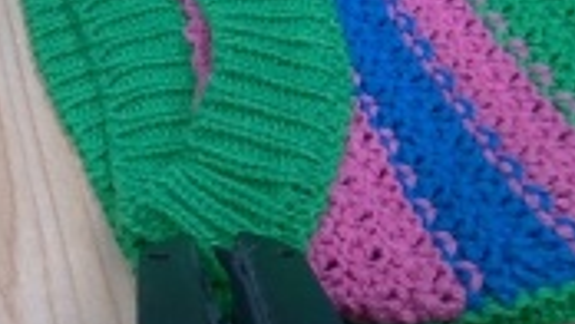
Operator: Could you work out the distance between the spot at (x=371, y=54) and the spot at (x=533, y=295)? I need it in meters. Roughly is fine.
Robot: The distance is about 0.05 meters.
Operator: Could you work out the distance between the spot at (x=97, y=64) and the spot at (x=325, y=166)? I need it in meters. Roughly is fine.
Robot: The distance is about 0.05 meters.
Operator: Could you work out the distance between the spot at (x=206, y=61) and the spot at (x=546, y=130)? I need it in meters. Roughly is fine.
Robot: The distance is about 0.05 meters.
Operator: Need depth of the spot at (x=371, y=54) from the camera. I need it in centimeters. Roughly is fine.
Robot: Close to 12 centimeters.
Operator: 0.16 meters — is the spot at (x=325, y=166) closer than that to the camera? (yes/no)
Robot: yes
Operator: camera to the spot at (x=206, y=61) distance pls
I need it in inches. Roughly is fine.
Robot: Its depth is about 5 inches.
